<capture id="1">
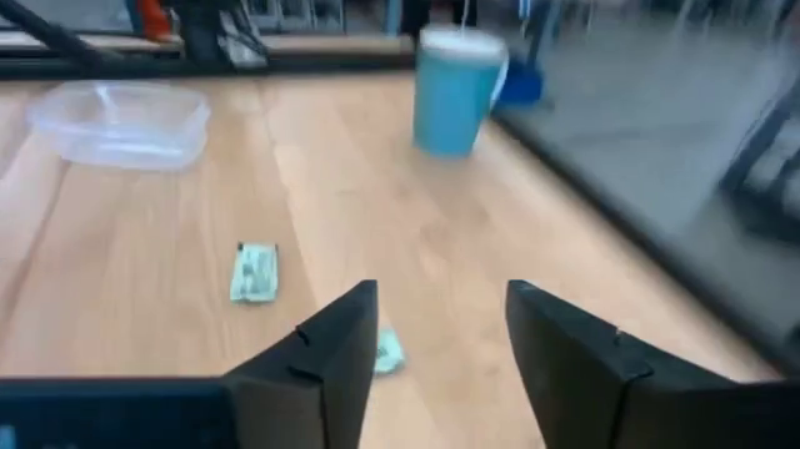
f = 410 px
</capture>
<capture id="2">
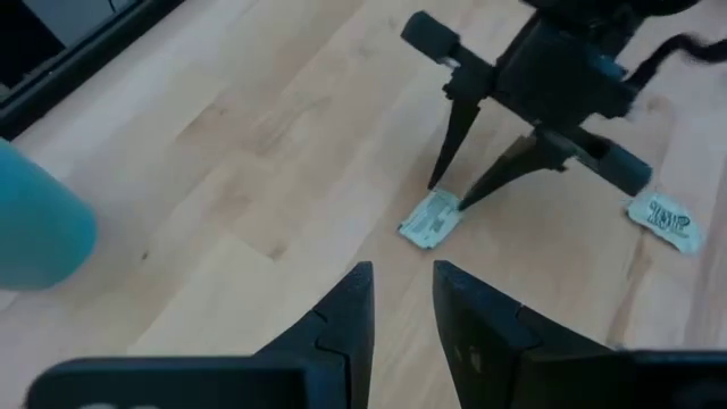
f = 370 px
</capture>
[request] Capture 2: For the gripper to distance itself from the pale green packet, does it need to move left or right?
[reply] left
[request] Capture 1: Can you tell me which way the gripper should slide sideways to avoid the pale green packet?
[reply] right
